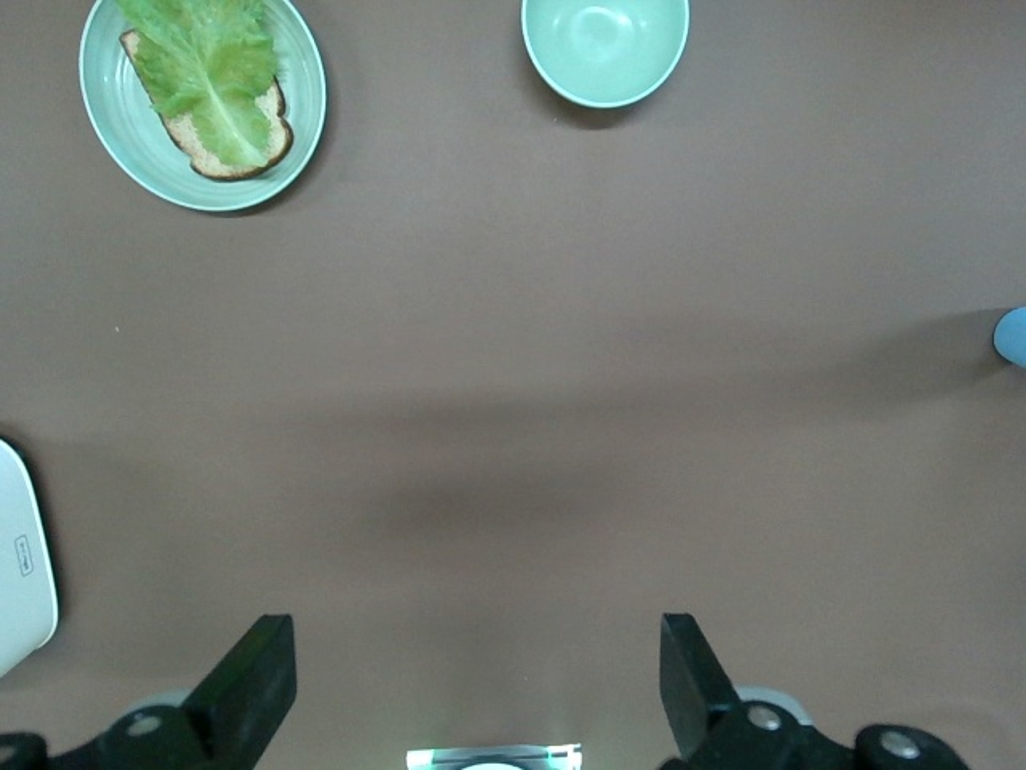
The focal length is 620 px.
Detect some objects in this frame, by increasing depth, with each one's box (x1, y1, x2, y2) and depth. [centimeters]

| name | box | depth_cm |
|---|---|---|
| green lettuce leaf | [117, 0, 279, 165] | 49.7 |
| bread slice | [120, 29, 293, 181] | 52.0 |
| mint green plate | [79, 0, 327, 212] | 52.4 |
| mint green plate | [521, 0, 689, 107] | 53.3 |
| white plastic device | [0, 440, 58, 677] | 57.4 |

